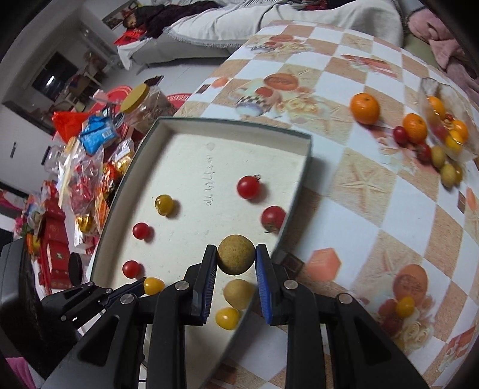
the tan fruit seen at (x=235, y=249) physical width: 0.9 in
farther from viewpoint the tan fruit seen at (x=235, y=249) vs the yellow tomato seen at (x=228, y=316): the yellow tomato
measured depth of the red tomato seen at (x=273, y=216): 5.9 in
